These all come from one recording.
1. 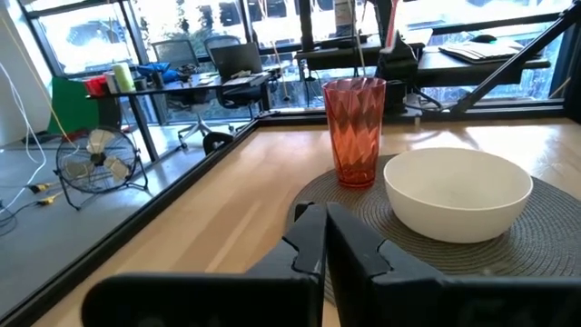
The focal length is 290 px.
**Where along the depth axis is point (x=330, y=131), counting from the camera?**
approximately 45.1 cm

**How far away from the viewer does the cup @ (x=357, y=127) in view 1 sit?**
approximately 42.0 cm

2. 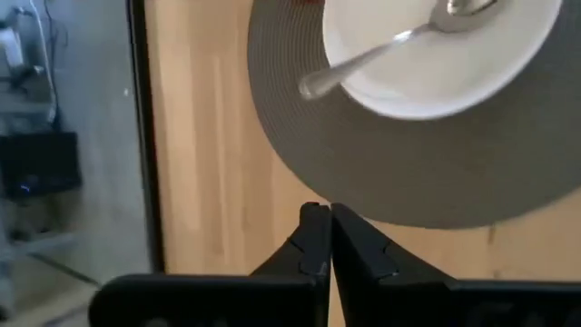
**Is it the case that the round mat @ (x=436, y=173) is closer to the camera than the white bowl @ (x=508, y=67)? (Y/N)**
N

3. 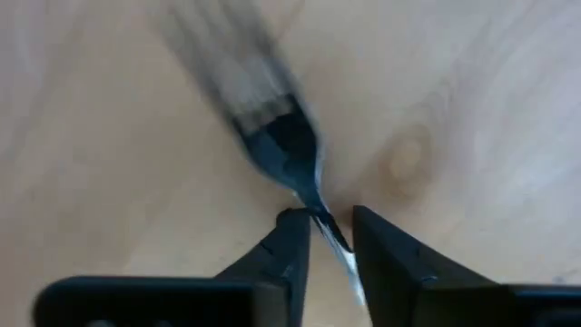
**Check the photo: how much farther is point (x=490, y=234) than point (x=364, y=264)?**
approximately 2.2 cm

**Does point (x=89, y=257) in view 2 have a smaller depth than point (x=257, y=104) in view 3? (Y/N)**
N

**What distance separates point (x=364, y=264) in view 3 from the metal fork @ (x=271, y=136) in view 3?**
approximately 4.6 cm

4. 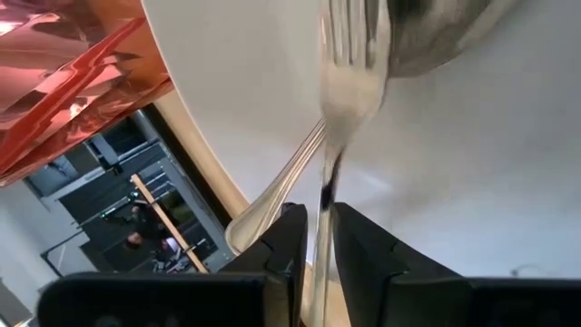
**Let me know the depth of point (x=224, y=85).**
approximately 14.2 cm

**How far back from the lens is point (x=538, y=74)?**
approximately 7.8 cm

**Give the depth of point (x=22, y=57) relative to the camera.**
approximately 13.4 cm

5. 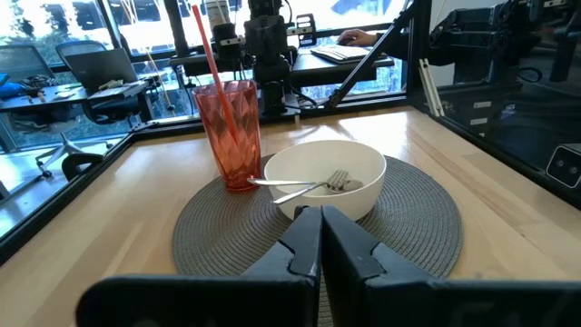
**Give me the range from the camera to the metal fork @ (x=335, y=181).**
approximately 43.7 cm

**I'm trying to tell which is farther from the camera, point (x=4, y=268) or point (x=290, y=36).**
point (x=290, y=36)

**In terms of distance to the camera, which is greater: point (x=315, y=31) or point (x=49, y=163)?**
point (x=49, y=163)

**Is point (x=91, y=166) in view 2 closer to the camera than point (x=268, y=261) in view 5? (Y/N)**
N

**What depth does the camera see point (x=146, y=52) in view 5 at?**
approximately 280.5 cm

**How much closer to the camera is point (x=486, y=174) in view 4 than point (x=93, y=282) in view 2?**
199.9 cm

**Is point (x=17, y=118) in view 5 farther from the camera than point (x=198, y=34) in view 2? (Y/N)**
Y

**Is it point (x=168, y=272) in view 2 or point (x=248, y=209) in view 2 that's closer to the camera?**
point (x=248, y=209) in view 2

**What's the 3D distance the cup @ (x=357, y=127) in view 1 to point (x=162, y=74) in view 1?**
approximately 220.6 cm

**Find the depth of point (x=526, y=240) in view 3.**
approximately 10.7 cm

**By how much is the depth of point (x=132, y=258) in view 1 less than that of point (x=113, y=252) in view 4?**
275.9 cm

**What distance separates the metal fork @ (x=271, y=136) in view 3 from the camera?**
approximately 8.8 cm

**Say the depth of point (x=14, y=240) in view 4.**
approximately 313.8 cm

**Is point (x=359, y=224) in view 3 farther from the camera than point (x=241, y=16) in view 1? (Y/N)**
N

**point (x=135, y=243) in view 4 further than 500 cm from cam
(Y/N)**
N

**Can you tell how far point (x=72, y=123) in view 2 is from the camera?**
approximately 205.8 cm

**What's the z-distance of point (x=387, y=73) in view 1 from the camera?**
approximately 66.8 cm

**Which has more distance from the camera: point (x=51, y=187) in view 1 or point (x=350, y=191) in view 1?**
point (x=51, y=187) in view 1

